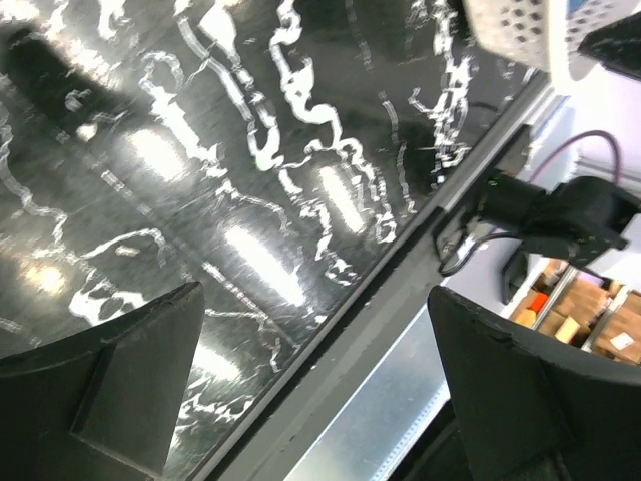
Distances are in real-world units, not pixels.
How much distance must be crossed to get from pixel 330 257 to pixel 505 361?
24.8 centimetres

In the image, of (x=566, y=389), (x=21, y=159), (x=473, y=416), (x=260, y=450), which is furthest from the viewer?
(x=260, y=450)

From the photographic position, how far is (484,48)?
0.33 meters

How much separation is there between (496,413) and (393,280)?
338 mm

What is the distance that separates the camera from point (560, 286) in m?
3.31

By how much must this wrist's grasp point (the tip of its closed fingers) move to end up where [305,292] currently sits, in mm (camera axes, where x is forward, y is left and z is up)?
(186, 12, -22)

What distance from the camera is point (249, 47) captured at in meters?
0.20

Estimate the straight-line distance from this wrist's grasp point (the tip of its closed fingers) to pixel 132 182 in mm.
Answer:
115

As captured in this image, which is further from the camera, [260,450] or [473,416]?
[260,450]

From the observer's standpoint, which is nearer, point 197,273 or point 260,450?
point 197,273

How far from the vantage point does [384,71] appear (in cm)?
28.0

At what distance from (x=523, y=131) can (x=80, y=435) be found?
0.53 m

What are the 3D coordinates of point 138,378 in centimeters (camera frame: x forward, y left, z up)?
(9.5, 4.5, -3.3)

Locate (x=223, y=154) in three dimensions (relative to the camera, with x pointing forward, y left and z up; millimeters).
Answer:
(223, 56, 51)

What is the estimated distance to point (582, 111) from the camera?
611mm

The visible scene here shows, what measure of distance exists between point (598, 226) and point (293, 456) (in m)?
0.41

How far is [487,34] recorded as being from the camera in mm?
309

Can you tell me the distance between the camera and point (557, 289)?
331.2 cm

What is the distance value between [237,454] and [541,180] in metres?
0.59

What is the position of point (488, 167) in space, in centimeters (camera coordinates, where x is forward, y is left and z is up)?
(46.3, -19.8, 9.1)

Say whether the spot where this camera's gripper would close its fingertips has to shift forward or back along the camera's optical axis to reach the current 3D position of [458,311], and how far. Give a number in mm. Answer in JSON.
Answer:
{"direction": "back", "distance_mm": 28}

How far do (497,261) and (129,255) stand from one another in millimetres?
593

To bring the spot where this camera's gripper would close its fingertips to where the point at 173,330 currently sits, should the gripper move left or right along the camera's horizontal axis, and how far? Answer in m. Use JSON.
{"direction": "left", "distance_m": 0.043}

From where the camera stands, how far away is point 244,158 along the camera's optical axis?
233 millimetres

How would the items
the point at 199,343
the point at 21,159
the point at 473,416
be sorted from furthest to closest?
the point at 199,343 > the point at 21,159 > the point at 473,416

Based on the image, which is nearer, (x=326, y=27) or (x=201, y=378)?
(x=326, y=27)

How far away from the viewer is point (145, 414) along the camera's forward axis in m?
0.10
